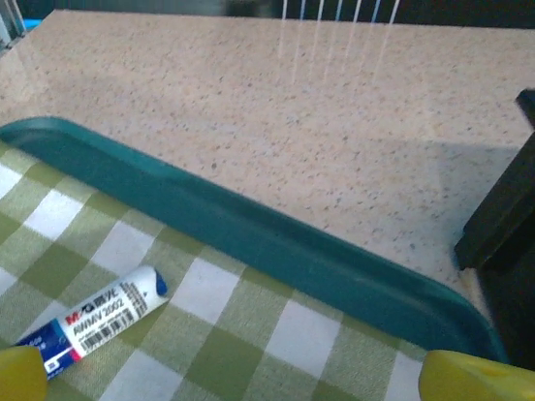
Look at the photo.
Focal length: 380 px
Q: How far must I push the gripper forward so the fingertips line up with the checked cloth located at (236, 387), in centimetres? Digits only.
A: 3.6
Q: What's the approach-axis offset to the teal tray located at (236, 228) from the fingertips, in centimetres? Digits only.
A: 11.4
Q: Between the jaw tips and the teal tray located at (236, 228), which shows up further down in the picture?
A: The jaw tips.
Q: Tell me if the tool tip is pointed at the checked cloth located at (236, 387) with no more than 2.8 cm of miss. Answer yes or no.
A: No.
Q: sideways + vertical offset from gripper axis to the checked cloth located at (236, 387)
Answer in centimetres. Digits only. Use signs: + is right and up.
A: (0.2, -4.8)
